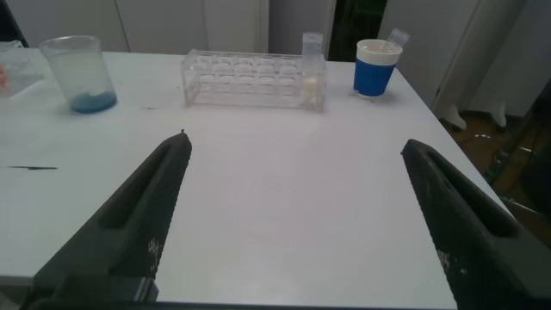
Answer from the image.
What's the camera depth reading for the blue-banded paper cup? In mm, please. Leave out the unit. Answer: 474
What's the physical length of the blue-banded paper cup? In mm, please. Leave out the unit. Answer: 102
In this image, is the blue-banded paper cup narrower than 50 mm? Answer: Nope.
